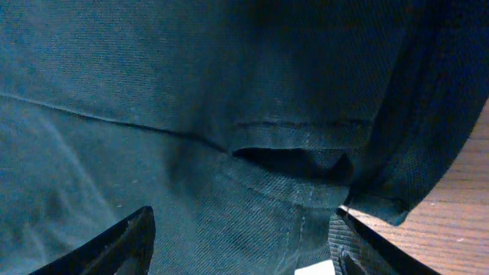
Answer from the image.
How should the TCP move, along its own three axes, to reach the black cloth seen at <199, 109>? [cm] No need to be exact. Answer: left 2, up 4, forward 3
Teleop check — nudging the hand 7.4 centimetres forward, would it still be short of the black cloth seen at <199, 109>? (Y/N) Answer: N
